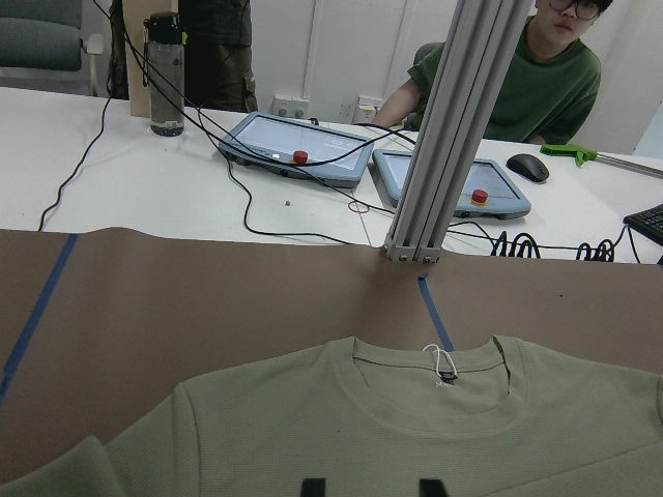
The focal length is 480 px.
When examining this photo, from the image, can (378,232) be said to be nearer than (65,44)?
Yes

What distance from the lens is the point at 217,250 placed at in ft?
1.85

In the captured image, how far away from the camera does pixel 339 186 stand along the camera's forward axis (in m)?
0.96

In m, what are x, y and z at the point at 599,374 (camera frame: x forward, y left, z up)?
(0.501, -0.279, -0.134)

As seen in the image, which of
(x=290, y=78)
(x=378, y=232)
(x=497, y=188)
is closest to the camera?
(x=378, y=232)

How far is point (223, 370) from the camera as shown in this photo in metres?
0.42

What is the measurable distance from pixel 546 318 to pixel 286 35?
2007 mm

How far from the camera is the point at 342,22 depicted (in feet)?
7.13

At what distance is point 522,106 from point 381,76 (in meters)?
1.01

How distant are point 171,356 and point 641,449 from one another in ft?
1.41

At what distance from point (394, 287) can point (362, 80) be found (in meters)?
1.98

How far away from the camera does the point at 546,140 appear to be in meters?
1.58

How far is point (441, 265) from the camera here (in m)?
0.62

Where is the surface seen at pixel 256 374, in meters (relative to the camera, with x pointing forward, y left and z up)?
(0.427, 0.068, -0.114)

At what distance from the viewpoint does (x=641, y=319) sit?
594mm

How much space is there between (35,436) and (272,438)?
17.3 centimetres

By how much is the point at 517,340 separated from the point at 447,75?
28.8cm

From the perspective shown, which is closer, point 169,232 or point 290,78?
point 169,232

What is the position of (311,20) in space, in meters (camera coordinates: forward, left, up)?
(2.170, 0.097, 1.028)

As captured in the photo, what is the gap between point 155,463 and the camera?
0.35m

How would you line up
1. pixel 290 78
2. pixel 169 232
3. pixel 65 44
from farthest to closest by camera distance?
pixel 290 78 > pixel 65 44 > pixel 169 232

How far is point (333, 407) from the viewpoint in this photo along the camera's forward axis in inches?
16.24

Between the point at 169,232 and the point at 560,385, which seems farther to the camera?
the point at 169,232
